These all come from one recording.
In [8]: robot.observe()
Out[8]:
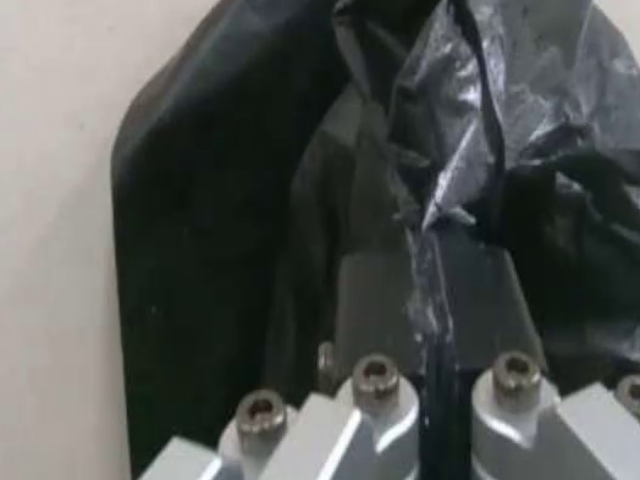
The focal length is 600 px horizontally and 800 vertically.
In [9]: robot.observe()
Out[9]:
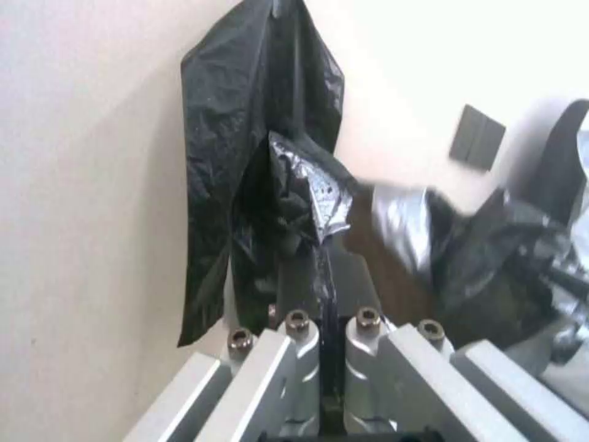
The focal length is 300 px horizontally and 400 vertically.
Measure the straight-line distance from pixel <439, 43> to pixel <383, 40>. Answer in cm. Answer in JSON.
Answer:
{"value_cm": 8.5}
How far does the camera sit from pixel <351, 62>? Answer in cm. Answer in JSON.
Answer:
{"value_cm": 34.3}
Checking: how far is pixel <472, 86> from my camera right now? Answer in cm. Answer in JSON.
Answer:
{"value_cm": 41.9}
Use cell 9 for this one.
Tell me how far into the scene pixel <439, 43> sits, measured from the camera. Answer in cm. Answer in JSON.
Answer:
{"value_cm": 37.5}
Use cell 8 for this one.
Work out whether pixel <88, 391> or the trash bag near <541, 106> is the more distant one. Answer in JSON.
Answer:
{"value": "pixel <88, 391>"}
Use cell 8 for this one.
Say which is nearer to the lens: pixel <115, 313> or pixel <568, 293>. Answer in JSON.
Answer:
{"value": "pixel <568, 293>"}
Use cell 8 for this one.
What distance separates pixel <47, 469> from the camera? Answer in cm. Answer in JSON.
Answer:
{"value_cm": 29.7}
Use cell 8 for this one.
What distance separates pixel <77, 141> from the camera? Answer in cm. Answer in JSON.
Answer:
{"value_cm": 27.0}
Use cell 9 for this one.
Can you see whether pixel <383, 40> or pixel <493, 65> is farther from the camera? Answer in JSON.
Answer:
{"value": "pixel <493, 65>"}
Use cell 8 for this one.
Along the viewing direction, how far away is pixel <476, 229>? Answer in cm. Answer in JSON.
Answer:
{"value_cm": 15.8}
